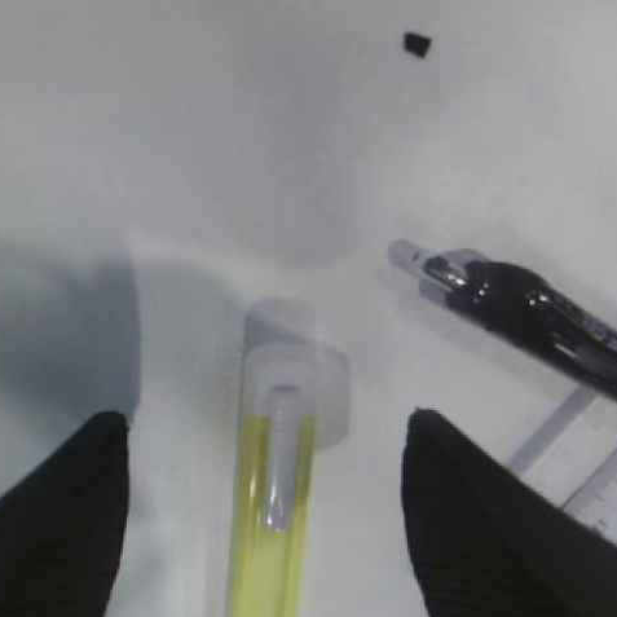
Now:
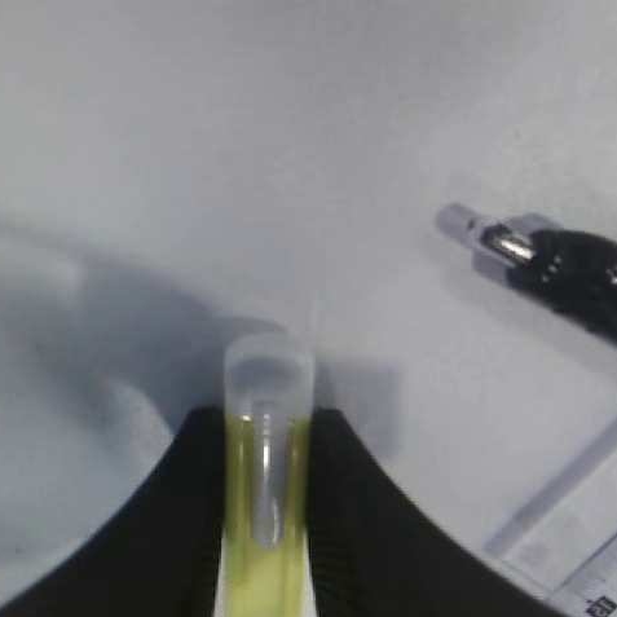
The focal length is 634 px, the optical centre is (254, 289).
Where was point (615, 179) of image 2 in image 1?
[531, 220]
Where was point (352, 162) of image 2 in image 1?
[317, 204]
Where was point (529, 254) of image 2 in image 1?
[463, 280]
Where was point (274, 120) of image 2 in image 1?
[253, 170]
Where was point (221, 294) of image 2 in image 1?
[208, 314]
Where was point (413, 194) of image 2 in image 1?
[368, 231]
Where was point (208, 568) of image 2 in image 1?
on the gripper
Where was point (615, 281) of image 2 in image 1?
[532, 303]
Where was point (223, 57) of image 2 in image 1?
[211, 119]
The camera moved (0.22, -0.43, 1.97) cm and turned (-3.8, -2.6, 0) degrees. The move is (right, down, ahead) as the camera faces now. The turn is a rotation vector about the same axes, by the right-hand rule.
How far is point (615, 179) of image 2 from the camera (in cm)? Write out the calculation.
In image 1: (531, 220)
Lens distortion: small
Without the rotation = (531, 220) rotated by (3.8, 2.6, 0) degrees = (569, 175)
Parallax in x = 569 - 615 = -46 px
Pixels from centre = 569 - 254 = 315 px
Depth = (focal length · move right - pixels from centre · move ahead) / parallax = (634 · 0.22 - 315 · 1.97) / (-46) = (139.48 - 620.55) / (-46) = -481.07 / (-46) = 10.5 cm
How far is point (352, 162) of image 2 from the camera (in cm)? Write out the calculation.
In image 1: (317, 204)
Lens distortion: small
Without the rotation = (317, 204) rotated by (3.8, 2.6, 0) degrees = (347, 160)
Parallax in x = 347 - 352 = -5 px, too small to triangulate
Estimated depth ≈ 10.5 cm
